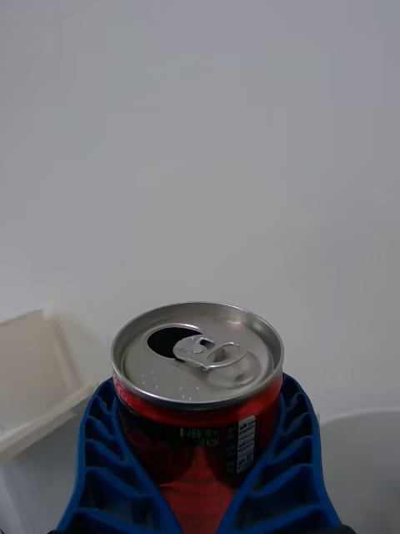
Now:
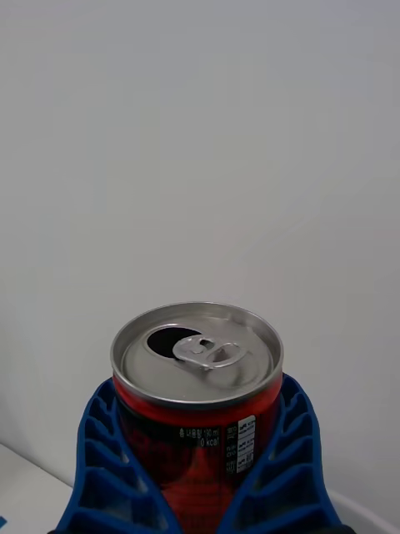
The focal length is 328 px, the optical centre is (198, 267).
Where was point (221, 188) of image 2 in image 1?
[258, 240]
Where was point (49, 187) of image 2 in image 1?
[152, 274]
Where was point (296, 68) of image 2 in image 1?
[277, 163]
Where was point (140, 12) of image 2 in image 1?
[182, 161]
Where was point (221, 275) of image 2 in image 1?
[277, 293]
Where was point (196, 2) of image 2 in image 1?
[212, 147]
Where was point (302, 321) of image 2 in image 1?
[337, 304]
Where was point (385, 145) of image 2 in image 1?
[339, 187]
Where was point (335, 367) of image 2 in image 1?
[369, 327]
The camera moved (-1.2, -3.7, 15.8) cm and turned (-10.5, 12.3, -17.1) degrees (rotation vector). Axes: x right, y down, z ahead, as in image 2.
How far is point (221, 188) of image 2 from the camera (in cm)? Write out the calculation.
In image 1: (258, 240)
Lens distortion: small
Without the rotation = (258, 240) rotated by (10.5, -12.3, 17.1) degrees = (203, 188)
Shift in x = 203 - 221 = -18 px
Pixels from centre = 203 - 198 = 5 px
Depth = (focal length * move right - pixels from centre * move ahead) / shift = (328 * (-1.2) - 5 * 15.8) / (-18) = (-393.6 - 79) / (-18) = -472.6 / (-18) = 26.3 cm
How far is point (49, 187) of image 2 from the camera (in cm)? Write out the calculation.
In image 1: (152, 274)
Lens distortion: small
Without the rotation = (152, 274) rotated by (10.5, -12.3, 17.1) degrees = (86, 187)
Shift in x = 86 - 49 = 37 px
Pixels from centre = 86 - 198 = -112 px
Depth = (focal length * move right - pixels from centre * move ahead) / shift = (328 * (-1.2) - (-112) * 15.8) / 37 = (-393.6 - (-1769.6)) / 37 = 1376 / 37 = 37.2 cm
